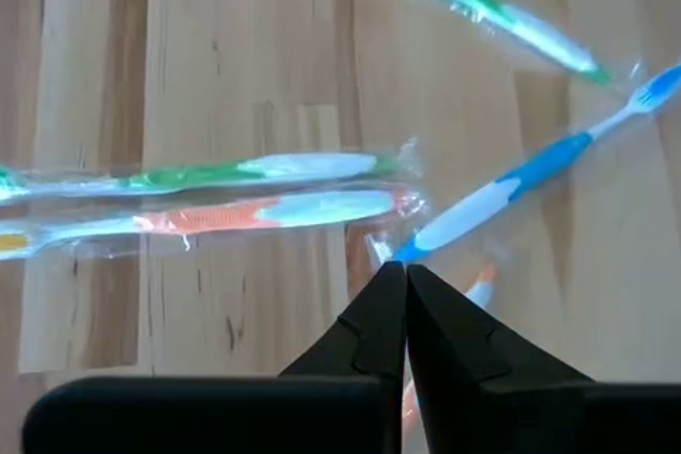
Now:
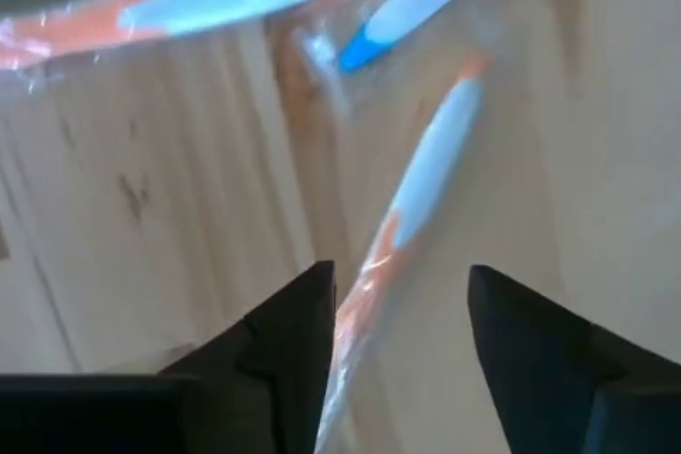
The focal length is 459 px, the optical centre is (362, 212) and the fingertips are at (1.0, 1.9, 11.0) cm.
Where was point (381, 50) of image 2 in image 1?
[423, 254]
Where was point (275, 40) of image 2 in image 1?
[350, 240]
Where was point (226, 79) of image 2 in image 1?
[313, 261]
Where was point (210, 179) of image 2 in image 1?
[288, 329]
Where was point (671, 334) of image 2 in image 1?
out of view
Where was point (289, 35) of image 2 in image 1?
[361, 238]
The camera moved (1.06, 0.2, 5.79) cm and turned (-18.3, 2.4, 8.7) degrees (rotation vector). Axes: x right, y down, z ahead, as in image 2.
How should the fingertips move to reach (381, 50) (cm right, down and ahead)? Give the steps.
In image 1: (423, 254)
Lens distortion: small
Corrected for the turn = (423, 254) rotated by (18.3, -2.4, -8.7) degrees = (399, 98)
Shift in y = 98 - 50 = 48 px
Pixels from centre = 98 - 212 = -114 px
Depth = (focal length · move down - pixels from centre · move ahead) / shift = (459 · 0.2 - (-114) · 5.79) / 48 = (91.8 - (-660.06)) / 48 = 751.86 / 48 = 15.7 cm
Right of the camera = (x - centre x) · depth / focal length = (381 - 362) · 15.7 / 459 = 0.6 cm
Down from the camera = (y - centre y) · depth / focal length = (50 - 212) · 15.7 / 459 = -5.5 cm
From the fingertips = (right, down, depth) - fingertips = (0.6, -5.5, 15.7) - (1.0, 1.9, 11.0) = (-0.4, -7.4, 4.7) cm
If I closed now, would that point be between the fingertips? no
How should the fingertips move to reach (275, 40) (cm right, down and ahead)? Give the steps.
In image 1: (350, 240)
Lens distortion: small
Corrected for the turn = (350, 240) rotated by (18.3, -2.4, -8.7) degrees = (323, 94)
Shift in y = 94 - 40 = 54 px
Pixels from centre = 94 - 212 = -118 px
Depth = (focal length · move down - pixels from centre · move ahead) / shift = (459 · 0.2 - (-118) · 5.79) / 54 = (91.8 - (-683.22)) / 54 = 775.02 / 54 = 14.4 cm
Right of the camera = (x - centre x) · depth / focal length = (275 - 362) · 14.4 / 459 = -2.7 cm
Down from the camera = (y - centre y) · depth / focal length = (40 - 212) · 14.4 / 459 = -5.4 cm
From the fingertips = (right, down, depth) - fingertips = (-2.7, -5.4, 14.4) - (1.0, 1.9, 11.0) = (-3.7, -7.3, 3.4) cm
If I closed now, would that point be between the fingertips? no
